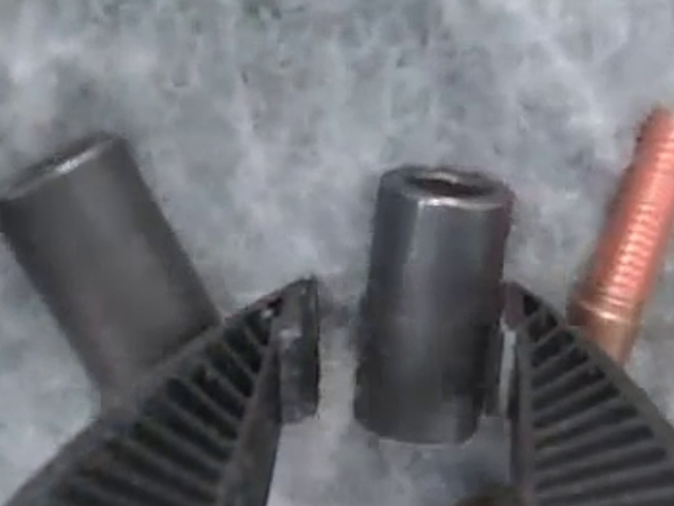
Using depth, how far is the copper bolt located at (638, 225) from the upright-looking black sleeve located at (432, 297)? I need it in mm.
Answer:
32 mm
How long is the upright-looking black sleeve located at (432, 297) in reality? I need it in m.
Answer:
0.039 m
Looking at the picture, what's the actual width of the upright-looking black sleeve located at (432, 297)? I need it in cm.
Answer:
2.0 cm
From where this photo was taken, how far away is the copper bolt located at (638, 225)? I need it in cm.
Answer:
12.8 cm
